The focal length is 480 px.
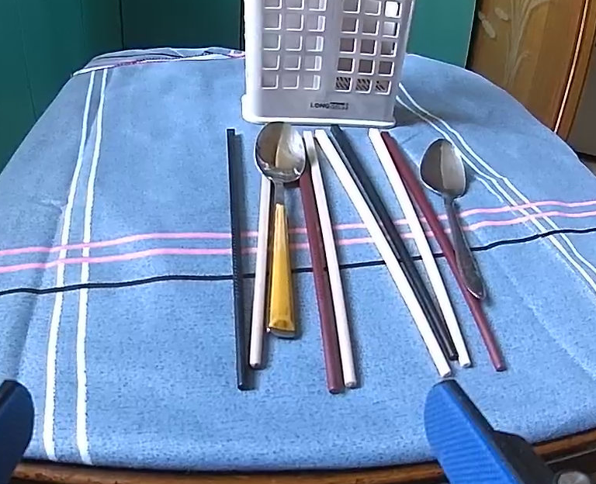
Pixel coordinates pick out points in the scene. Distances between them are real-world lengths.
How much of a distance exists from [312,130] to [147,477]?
309 millimetres

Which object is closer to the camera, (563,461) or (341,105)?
(563,461)

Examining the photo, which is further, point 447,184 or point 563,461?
point 447,184

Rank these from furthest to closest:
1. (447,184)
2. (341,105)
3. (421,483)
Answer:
(341,105) > (447,184) > (421,483)

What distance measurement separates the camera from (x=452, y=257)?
272mm

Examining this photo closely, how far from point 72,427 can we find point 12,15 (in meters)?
0.92

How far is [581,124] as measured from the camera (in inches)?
62.93

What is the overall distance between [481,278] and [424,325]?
0.06m

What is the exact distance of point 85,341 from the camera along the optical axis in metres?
0.20

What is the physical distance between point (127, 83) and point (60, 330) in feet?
1.09

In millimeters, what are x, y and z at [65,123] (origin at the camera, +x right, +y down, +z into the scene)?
(-201, -106, 374)

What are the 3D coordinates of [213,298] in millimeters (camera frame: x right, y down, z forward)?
(-41, 27, 229)

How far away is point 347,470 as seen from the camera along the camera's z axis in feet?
0.55

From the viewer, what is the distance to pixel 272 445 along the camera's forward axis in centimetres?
16.7

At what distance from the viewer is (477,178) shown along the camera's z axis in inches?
14.24

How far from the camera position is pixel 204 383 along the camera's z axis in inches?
7.41

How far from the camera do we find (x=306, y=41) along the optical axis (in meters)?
0.36

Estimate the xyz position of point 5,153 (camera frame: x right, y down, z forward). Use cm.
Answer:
(-56.7, -17.8, 79.8)

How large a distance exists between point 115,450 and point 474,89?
1.703 ft

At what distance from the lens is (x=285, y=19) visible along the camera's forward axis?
0.34 m

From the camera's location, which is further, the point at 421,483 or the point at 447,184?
the point at 447,184

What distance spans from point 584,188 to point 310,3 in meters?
0.29

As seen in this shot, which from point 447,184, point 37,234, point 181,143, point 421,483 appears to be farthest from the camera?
point 181,143
